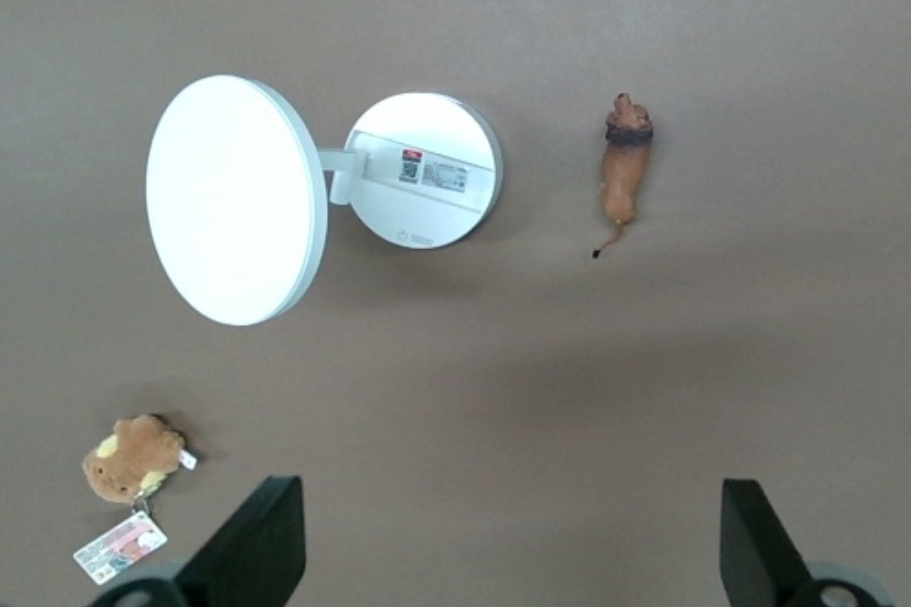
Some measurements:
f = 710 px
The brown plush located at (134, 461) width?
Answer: About 77 mm.
